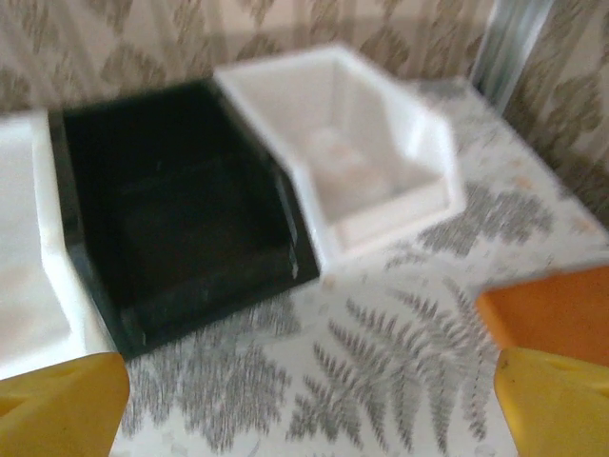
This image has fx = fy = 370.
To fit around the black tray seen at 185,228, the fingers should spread 0.116 m.
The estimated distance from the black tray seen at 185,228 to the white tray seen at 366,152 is 0.176 m.
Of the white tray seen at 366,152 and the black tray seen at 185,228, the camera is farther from the white tray.
